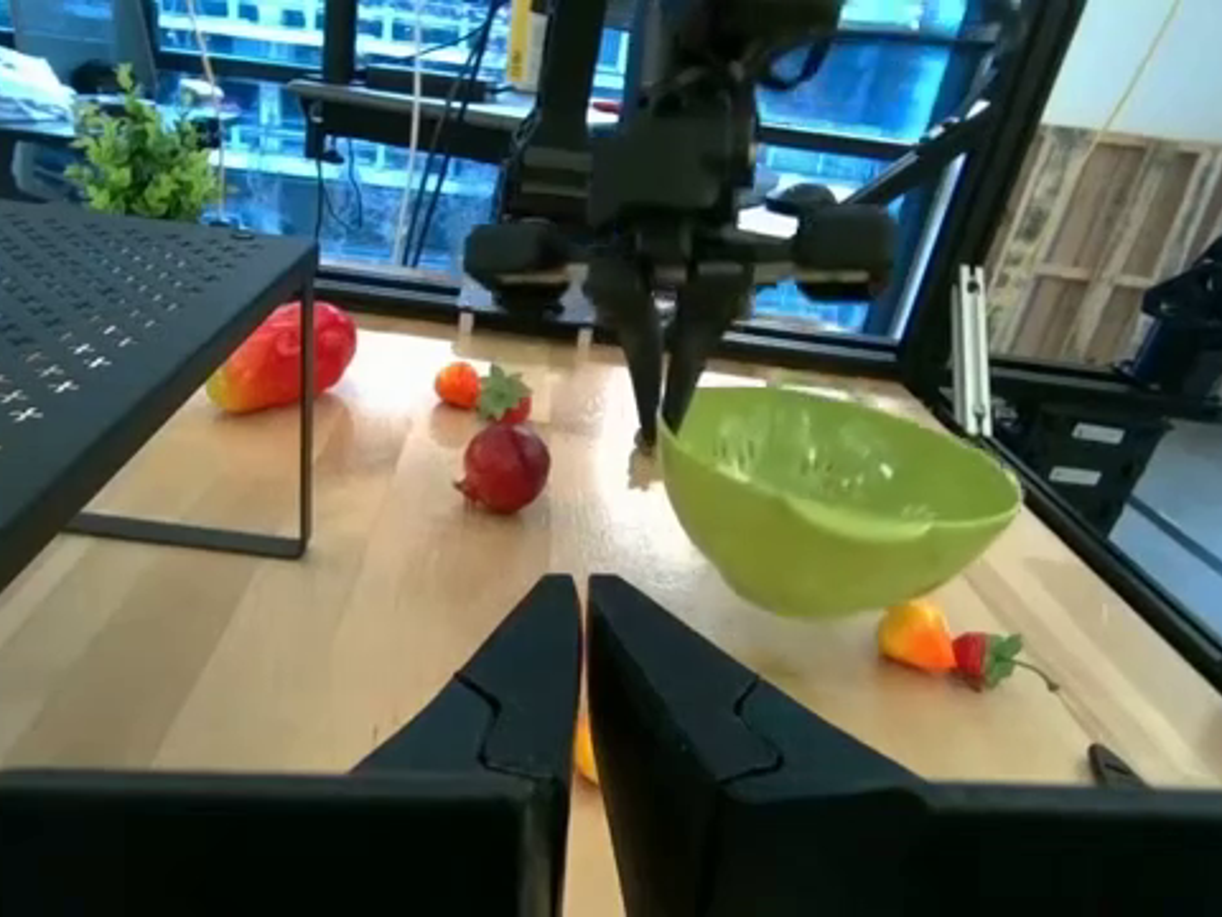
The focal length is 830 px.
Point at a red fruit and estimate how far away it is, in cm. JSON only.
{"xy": [505, 459], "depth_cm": 44.9}
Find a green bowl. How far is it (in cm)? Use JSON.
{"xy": [805, 548], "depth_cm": 31.3}
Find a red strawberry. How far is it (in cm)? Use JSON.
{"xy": [986, 650], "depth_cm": 37.2}
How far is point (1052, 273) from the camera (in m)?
3.191
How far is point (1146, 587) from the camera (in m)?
0.473
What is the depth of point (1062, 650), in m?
0.410
